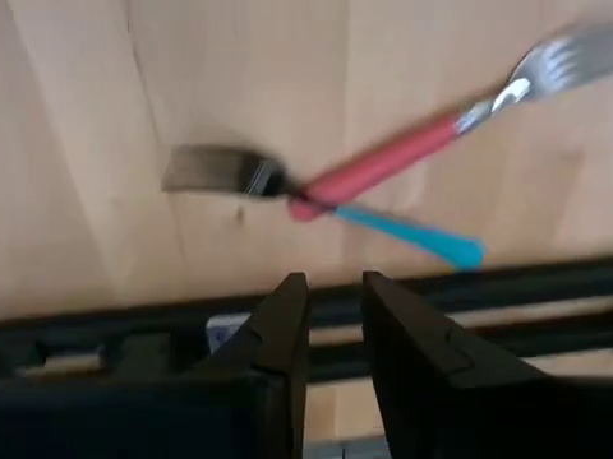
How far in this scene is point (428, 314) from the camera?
3.26 inches

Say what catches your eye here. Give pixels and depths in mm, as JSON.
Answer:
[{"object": "blue-handled utensil", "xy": [406, 232], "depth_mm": 252}, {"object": "red-handled fork", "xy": [395, 161], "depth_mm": 220}, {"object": "black frame rail", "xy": [521, 276], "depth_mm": 277}]

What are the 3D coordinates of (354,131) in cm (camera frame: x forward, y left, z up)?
(21.6, -2.5, 5.1)

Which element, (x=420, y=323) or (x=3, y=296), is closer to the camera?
(x=420, y=323)

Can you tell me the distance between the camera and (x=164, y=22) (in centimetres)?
17.7

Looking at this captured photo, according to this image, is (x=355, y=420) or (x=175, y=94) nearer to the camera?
(x=175, y=94)

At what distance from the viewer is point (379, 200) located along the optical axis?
24.0 cm

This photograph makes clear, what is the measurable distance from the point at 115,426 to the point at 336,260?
0.226 meters

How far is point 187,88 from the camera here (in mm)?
193

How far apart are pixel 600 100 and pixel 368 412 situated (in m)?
0.264

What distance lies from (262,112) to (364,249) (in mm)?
104

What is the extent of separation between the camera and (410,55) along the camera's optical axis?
0.656ft

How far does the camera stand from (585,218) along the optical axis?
26.8cm

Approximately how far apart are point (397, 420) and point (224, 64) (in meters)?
0.167

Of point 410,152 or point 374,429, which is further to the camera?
point 374,429

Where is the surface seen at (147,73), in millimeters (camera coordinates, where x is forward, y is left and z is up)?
(187, 73, 72)

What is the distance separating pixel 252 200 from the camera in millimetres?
229

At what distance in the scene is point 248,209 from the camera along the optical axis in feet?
0.759
